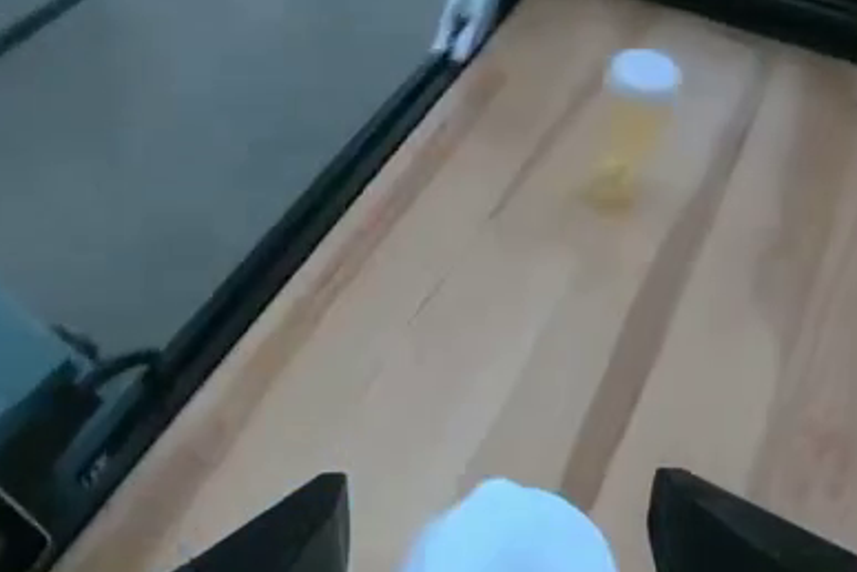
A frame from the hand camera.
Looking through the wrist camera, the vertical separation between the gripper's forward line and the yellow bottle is seven centimetres up.
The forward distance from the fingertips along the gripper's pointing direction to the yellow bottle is twenty centimetres.
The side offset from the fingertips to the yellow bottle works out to seven centimetres to the right.
